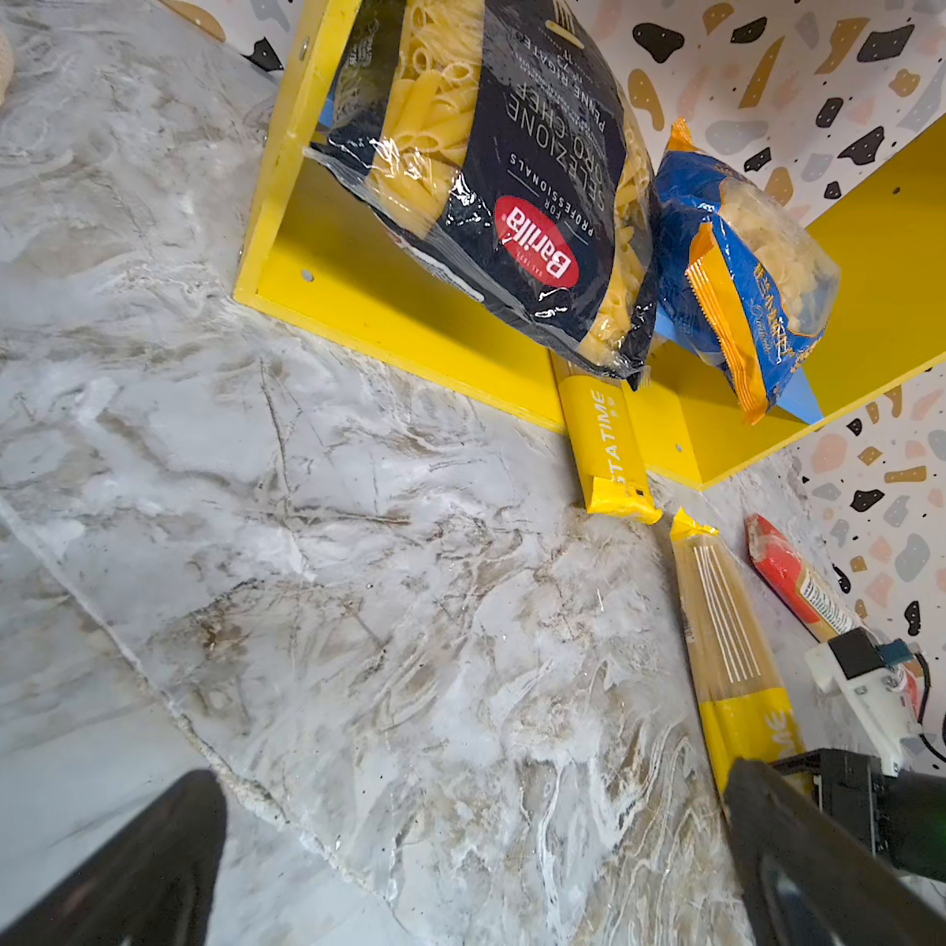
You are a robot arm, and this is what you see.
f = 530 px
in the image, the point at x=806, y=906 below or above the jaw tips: below
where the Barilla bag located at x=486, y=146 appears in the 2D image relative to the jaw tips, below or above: above
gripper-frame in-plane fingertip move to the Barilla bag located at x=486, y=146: right: 0.7 centimeters / up: 11.4 centimeters
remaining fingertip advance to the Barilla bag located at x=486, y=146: 22.6 centimeters
